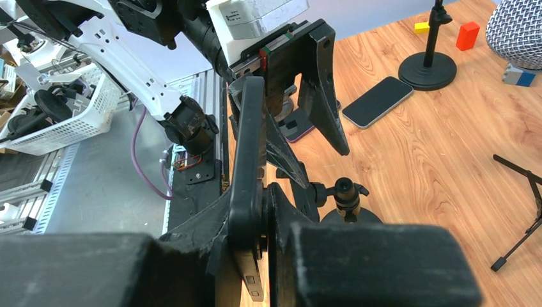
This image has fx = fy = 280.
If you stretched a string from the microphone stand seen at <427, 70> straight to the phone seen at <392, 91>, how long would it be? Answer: About 8.7 cm
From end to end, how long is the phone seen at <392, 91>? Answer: About 14.6 cm
